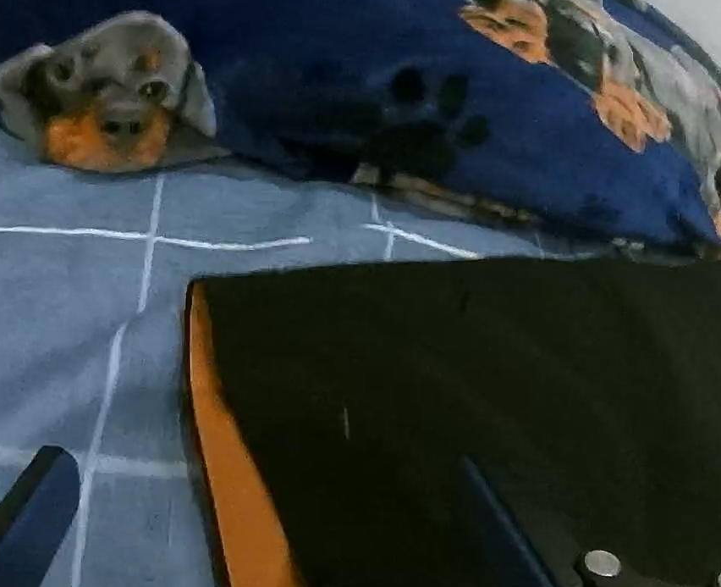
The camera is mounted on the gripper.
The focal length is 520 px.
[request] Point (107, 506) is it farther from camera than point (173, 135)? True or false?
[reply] False
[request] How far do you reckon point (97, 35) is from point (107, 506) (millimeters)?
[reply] 219 millimetres
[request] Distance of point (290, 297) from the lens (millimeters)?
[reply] 224 millimetres
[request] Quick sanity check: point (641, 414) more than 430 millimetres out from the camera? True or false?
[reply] False
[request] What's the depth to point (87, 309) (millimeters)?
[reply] 196 millimetres
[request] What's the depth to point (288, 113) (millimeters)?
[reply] 247 millimetres
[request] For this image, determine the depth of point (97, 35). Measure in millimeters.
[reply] 215 millimetres
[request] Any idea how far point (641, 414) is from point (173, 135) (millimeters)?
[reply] 298 millimetres
